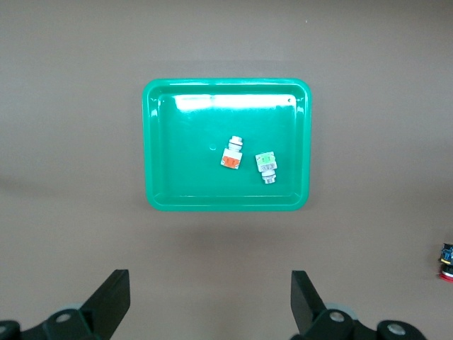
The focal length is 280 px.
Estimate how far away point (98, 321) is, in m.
0.12
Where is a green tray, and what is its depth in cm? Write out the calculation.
Position in the image: (192, 116)
Endpoints: (144, 144), (309, 144)
Span in the image = 309 - 144 = 165 px
Actual span ≈ 33.0 cm
Depth = focal length * actual span / span in the image = 280 * 33.0 / 165 = 56.0 cm
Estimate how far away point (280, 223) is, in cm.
59.4
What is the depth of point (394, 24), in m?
0.54
